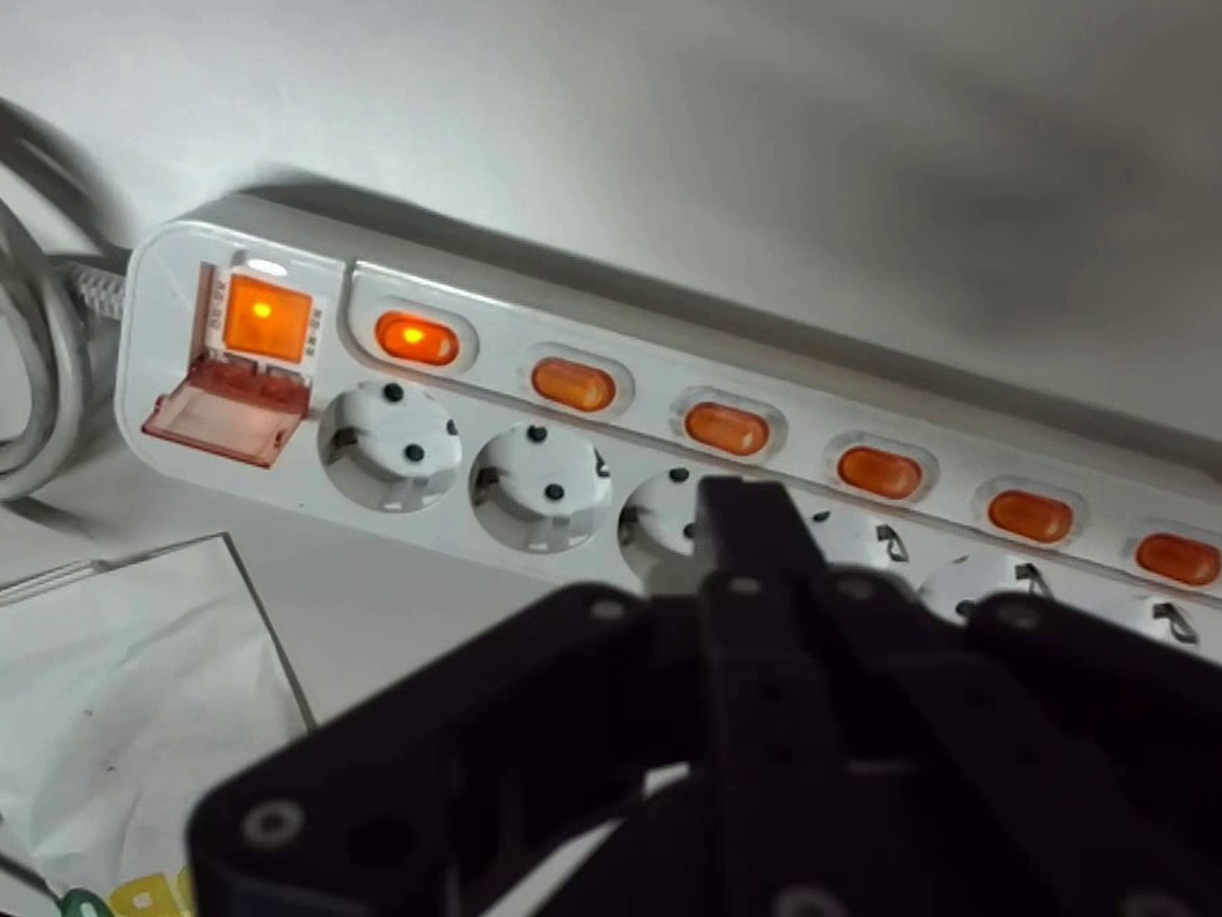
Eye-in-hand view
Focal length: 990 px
### Ignore everything else; how wide is the square main switch near x=266, y=318? Reply in plain English.
To fit around the square main switch near x=266, y=318, the fingers should spread 2.2cm.

